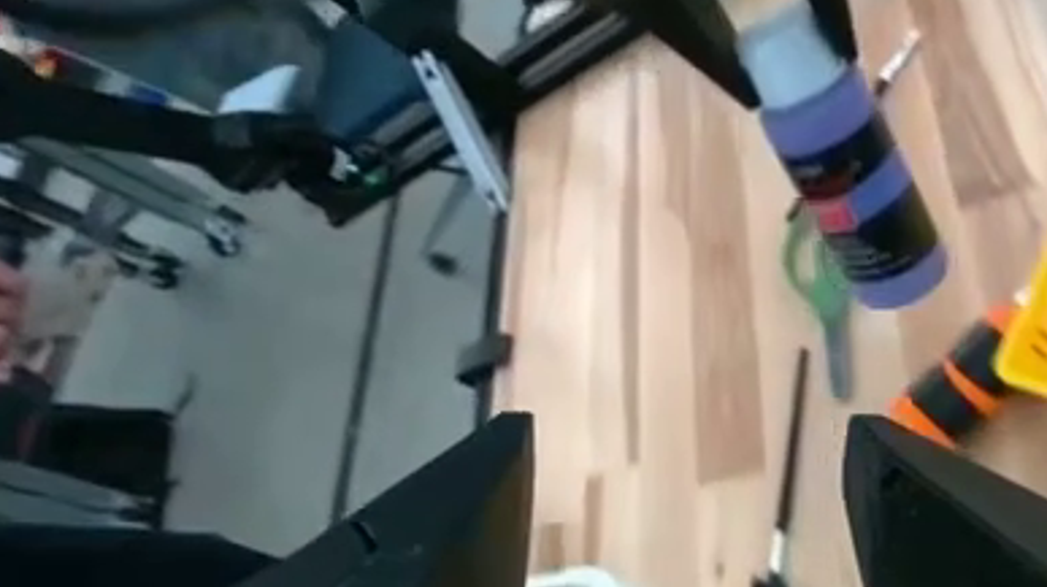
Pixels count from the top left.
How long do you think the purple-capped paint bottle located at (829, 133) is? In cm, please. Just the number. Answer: 10.0
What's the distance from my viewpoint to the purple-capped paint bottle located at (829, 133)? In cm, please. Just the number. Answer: 25.2
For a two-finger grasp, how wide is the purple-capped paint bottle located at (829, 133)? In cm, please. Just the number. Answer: 3.0
